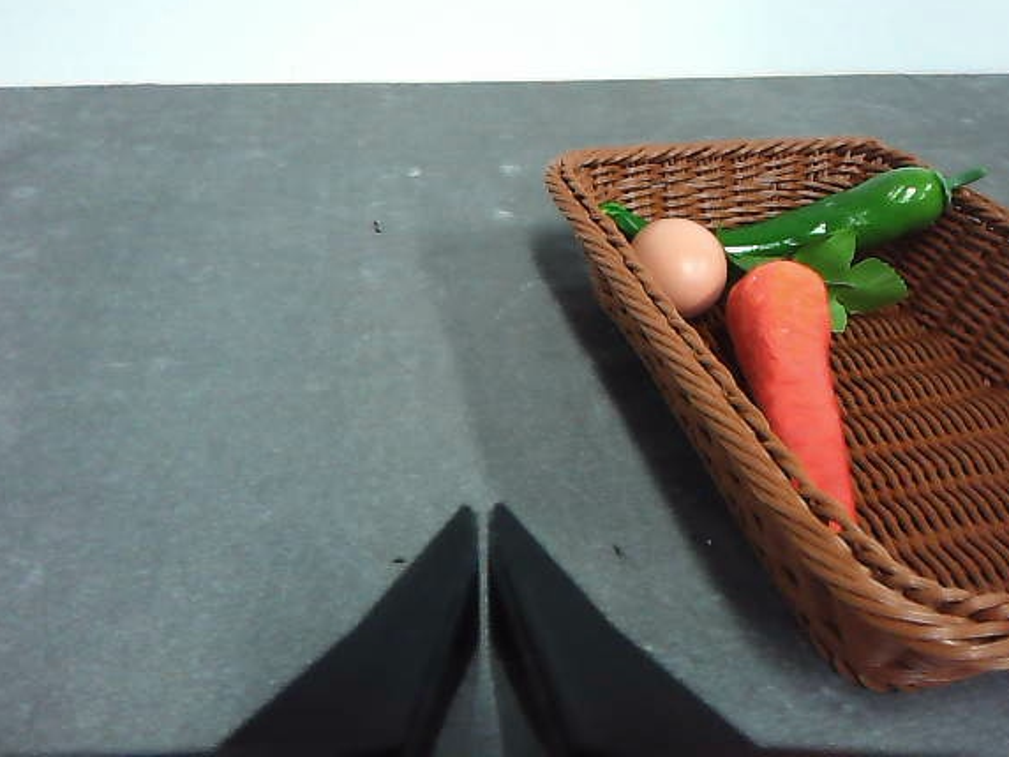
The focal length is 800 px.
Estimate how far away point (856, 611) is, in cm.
18.6
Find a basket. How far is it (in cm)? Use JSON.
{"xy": [916, 599], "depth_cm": 18.2}
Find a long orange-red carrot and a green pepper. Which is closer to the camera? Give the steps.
Long orange-red carrot: at (778, 316), depth ≈ 31.1 cm
Green pepper: at (896, 202), depth ≈ 37.8 cm
Depths: 31.1 < 37.8
Answer: long orange-red carrot
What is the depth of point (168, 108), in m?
0.62
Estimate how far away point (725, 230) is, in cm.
40.1
